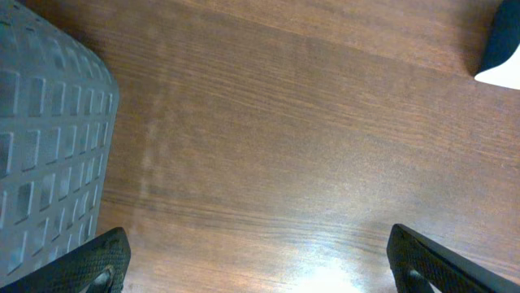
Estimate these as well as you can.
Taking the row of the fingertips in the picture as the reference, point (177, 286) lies below it.
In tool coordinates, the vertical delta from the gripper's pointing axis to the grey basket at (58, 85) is 0.026m up.
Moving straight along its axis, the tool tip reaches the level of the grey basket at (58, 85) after 0.129m.
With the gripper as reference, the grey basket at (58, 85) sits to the left.
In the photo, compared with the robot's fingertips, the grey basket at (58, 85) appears higher.
